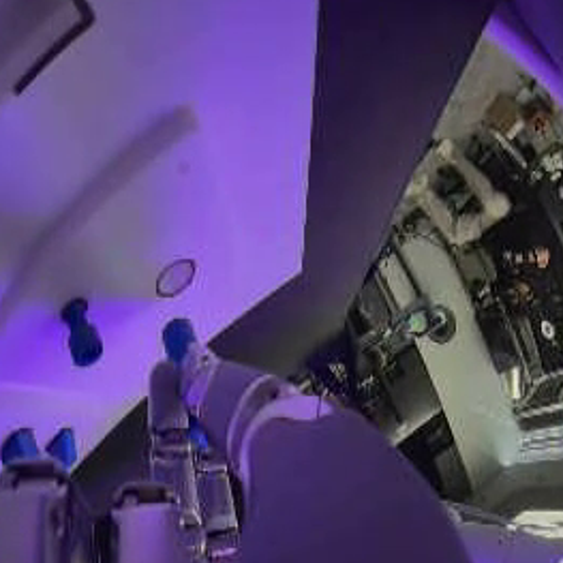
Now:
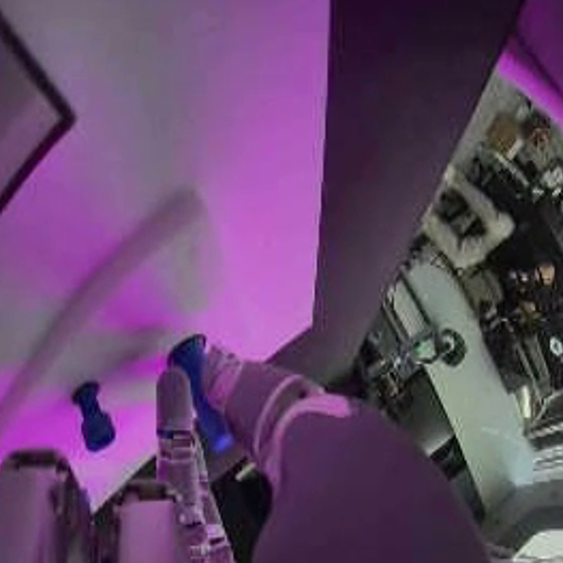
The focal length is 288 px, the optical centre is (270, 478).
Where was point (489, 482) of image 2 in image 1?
[476, 461]
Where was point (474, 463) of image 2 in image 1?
[461, 440]
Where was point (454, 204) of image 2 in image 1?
[451, 180]
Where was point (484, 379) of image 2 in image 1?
[474, 358]
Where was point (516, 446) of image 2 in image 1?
[504, 426]
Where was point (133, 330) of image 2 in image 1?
[125, 247]
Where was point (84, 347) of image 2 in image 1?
[76, 259]
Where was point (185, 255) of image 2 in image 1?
[178, 175]
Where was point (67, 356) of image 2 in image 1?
[59, 266]
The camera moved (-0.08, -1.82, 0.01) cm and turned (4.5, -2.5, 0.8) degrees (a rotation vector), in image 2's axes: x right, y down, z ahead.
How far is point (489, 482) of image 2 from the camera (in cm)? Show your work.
Match in image 1: (476, 461)
Lens distortion: too large to triangulate
Depth ≈ 256.3 cm
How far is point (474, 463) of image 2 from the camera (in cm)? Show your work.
Match in image 1: (461, 440)
Lens distortion: too large to triangulate
Depth ≈ 256.5 cm
